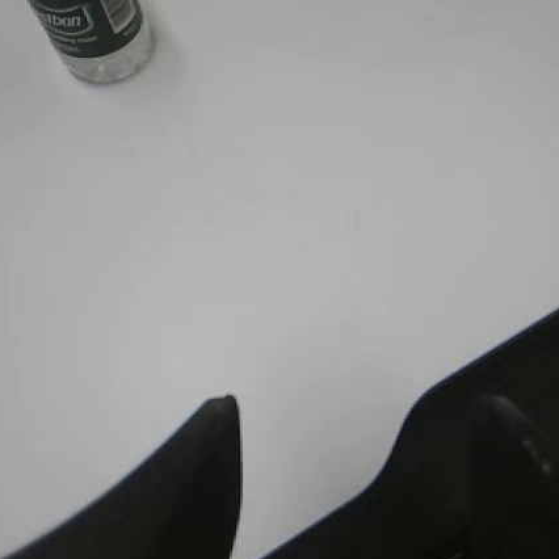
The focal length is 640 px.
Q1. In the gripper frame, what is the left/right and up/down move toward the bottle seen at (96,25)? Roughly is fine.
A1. Go 14 cm to the left and 7 cm up.

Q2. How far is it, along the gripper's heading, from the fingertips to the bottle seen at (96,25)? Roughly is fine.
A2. Around 29 cm to go.

